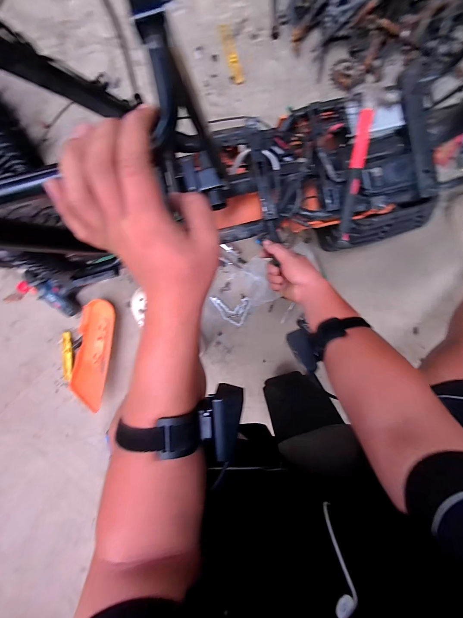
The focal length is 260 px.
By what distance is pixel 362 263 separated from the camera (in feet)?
2.719

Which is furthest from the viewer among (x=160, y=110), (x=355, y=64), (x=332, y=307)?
(x=355, y=64)

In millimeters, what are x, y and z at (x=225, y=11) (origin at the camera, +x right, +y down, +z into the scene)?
(-18, -865, 758)

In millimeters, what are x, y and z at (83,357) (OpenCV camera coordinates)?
(-463, 150, 815)

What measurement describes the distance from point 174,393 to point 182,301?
81 millimetres

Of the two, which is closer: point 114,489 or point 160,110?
point 160,110

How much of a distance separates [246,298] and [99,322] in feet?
1.556

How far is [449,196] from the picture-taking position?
2.516ft

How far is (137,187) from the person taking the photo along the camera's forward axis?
0.586 feet

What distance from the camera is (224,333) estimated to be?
2.746 feet

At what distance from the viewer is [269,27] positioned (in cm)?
73.1

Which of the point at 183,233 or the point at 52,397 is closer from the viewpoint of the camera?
the point at 183,233

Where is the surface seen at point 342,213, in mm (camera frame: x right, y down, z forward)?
(212, -182, 497)

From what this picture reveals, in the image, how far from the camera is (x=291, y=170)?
0.501m

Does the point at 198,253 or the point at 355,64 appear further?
the point at 355,64

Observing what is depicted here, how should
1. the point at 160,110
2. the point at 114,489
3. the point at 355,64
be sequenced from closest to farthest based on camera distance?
the point at 160,110 < the point at 114,489 < the point at 355,64

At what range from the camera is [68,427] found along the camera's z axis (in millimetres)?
875

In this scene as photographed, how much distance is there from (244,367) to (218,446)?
601mm

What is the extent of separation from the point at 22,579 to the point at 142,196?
1.490 meters

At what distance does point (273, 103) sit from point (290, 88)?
2.31 inches

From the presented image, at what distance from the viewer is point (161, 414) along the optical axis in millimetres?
227

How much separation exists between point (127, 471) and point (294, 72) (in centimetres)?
100.4

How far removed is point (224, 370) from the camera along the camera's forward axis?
0.852 m
